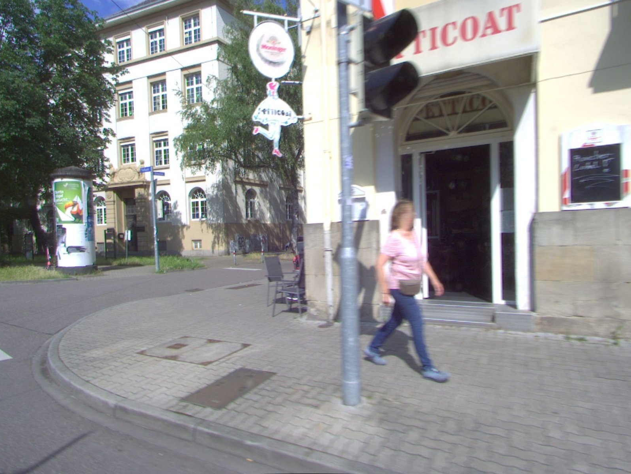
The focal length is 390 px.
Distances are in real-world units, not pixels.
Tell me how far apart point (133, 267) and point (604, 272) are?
1885 centimetres

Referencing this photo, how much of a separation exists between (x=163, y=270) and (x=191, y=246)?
39.9 feet

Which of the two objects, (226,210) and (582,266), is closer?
(582,266)

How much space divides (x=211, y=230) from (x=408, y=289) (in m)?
25.6

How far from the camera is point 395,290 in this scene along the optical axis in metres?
3.79

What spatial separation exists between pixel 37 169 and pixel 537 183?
19.0m

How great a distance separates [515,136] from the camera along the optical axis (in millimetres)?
5425

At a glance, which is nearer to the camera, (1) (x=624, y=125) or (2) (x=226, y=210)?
(1) (x=624, y=125)

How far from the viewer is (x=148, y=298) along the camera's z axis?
9.84m

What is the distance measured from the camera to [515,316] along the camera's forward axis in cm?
501

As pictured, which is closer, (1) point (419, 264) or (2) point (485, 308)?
(1) point (419, 264)

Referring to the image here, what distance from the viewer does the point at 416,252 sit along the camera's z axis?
152 inches

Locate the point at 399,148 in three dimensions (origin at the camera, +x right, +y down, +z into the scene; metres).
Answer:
(1.32, -1.34, 6.16)

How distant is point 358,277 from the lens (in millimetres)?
3432

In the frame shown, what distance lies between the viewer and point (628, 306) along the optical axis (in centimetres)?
450

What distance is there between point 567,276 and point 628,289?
0.59 meters

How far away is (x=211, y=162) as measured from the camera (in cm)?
2782

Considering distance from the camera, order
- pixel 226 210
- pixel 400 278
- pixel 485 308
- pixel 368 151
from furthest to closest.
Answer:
pixel 226 210, pixel 368 151, pixel 485 308, pixel 400 278

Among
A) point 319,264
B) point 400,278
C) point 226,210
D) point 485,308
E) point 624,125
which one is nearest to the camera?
point 400,278

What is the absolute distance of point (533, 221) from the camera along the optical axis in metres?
5.07

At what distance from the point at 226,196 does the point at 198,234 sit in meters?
3.46

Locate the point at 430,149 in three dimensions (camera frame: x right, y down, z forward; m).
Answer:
(1.76, -1.28, 5.99)

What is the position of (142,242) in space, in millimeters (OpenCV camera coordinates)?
(-13480, 426, 29892)
